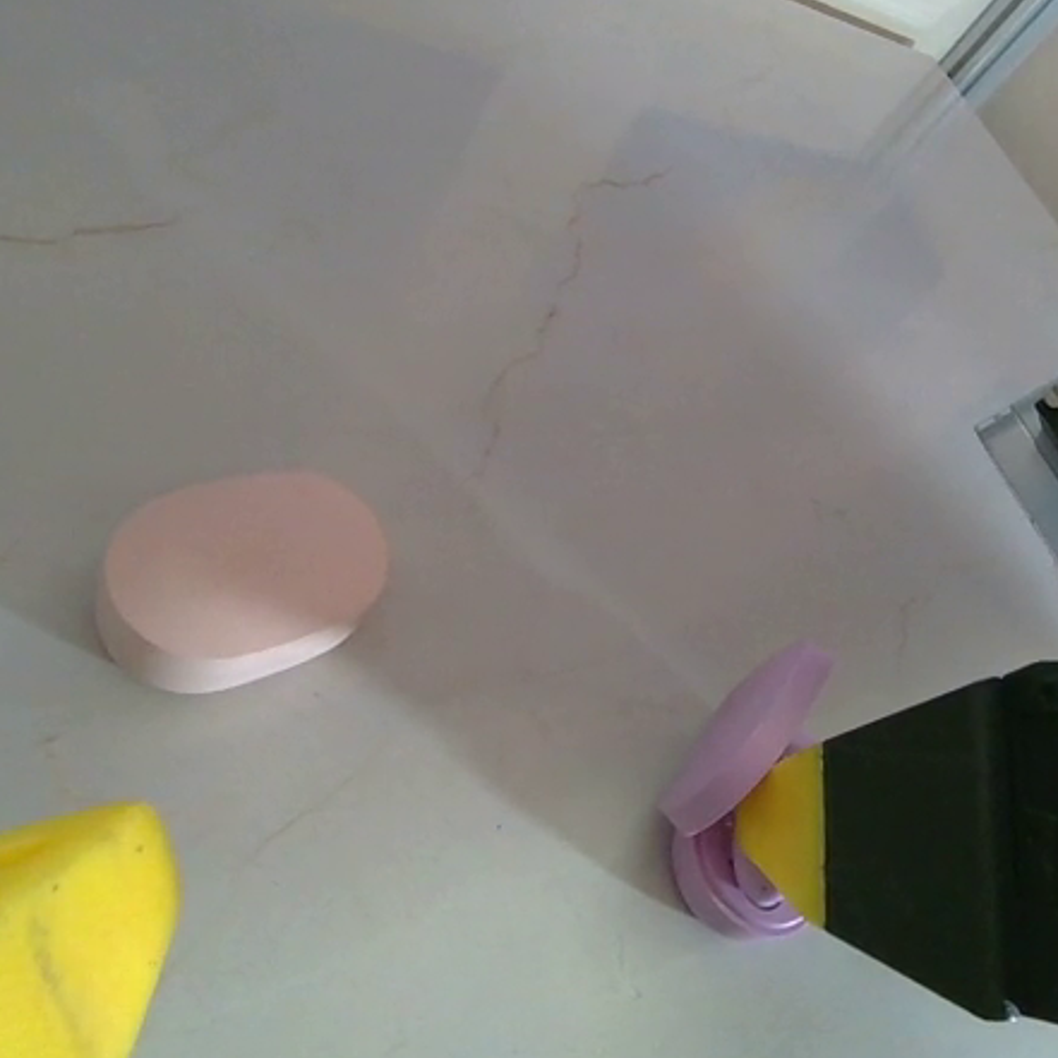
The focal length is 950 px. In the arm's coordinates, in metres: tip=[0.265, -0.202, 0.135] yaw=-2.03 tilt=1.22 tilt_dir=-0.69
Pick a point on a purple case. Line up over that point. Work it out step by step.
Purple case: at (742, 752)
Spot straight below the gripper: (293, 1053)
Gap right in the image ≈ 0.072 m
Gap up in the image ≈ 0.059 m
Image right, in the arm's axes = (cos(yaw), sin(yaw)) = (cos(-2.03), sin(-2.03)) = (-0.443, -0.896)
Image up, in the arm's axes = (-sin(yaw), cos(yaw)) = (0.896, -0.443)
Move = gap right × image right + gap up × image up = 0.072 × (-0.443, -0.896) + 0.059 × (0.896, -0.443) = (0.021, -0.091) m
Goal = tip + move = (0.265, -0.202) + (0.021, -0.091) = (0.286, -0.293) m
Distance to move = √(0.021² + (-0.091)²) = 0.093 m
Lined up to begin with (within 0.02 m)? 0.093 ≥ 0.02, so no
